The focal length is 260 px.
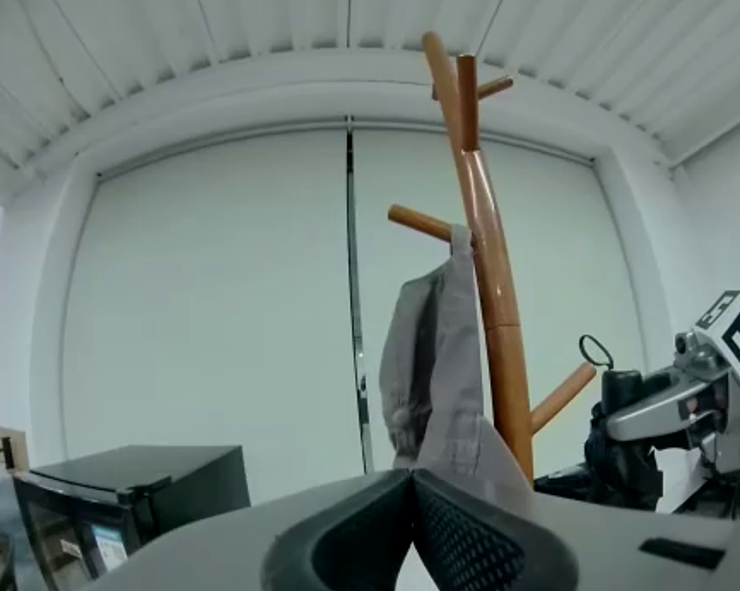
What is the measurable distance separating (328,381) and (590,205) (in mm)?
1923

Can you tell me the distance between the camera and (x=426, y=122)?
4.714 ft

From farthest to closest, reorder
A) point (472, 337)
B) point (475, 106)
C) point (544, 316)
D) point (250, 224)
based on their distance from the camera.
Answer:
1. point (250, 224)
2. point (544, 316)
3. point (475, 106)
4. point (472, 337)

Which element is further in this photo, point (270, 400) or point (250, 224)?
point (250, 224)

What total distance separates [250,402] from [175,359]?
1.416 feet

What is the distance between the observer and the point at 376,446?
0.947 m

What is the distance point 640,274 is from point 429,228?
1.859 meters

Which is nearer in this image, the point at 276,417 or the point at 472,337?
the point at 472,337

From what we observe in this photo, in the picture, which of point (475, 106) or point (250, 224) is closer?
point (475, 106)

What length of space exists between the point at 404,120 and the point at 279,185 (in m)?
0.810

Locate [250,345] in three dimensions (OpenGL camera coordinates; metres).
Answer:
(-0.521, -0.203, -1.078)

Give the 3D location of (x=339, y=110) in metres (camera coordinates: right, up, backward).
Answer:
(-0.203, 1.066, -1.383)

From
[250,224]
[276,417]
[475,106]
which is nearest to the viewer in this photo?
[475,106]

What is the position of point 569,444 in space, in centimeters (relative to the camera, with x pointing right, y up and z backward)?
(98.5, -72.3, -90.1)

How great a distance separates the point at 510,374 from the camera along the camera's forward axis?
18.3 cm

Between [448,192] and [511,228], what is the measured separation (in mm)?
388

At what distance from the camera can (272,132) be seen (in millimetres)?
1435

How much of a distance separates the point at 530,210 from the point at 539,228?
0.377ft

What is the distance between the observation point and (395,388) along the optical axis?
0.207m

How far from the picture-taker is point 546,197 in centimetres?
133.4

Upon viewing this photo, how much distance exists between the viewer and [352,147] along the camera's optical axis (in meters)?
1.400

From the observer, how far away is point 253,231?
1244 millimetres

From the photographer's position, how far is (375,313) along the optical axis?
1115 mm
